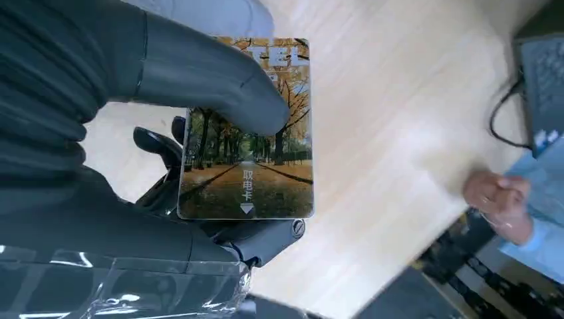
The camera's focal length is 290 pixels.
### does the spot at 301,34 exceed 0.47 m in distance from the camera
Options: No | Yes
No

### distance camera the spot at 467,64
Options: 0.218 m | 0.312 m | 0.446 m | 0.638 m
0.312 m

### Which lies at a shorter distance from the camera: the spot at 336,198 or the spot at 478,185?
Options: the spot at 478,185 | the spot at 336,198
the spot at 336,198

